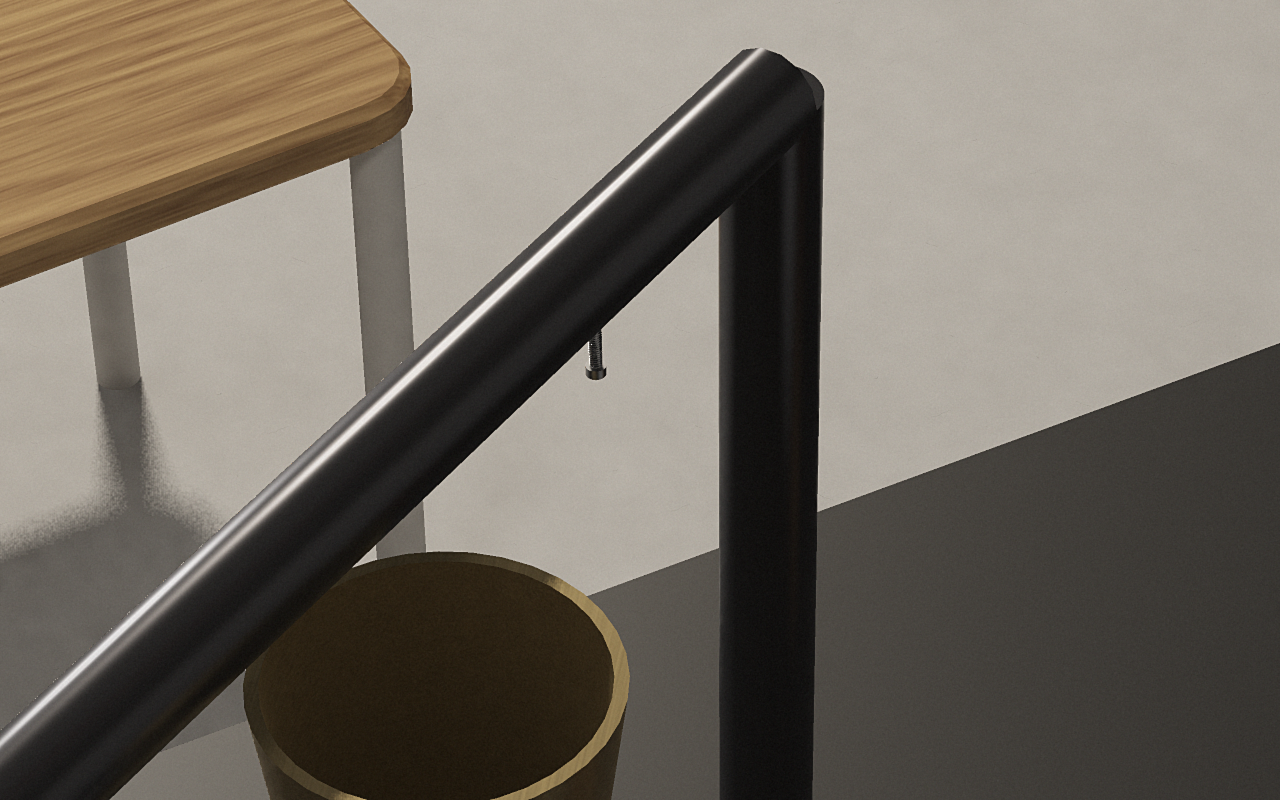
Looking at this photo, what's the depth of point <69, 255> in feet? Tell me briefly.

I'd estimate 7.2ft.

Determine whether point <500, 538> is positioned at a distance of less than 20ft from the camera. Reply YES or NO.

YES

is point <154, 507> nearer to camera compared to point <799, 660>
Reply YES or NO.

NO

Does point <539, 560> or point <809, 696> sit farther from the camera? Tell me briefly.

Point <539, 560> lies farther out.

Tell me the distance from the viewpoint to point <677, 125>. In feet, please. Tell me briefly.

Point <677, 125> sits about 3.1ft away.

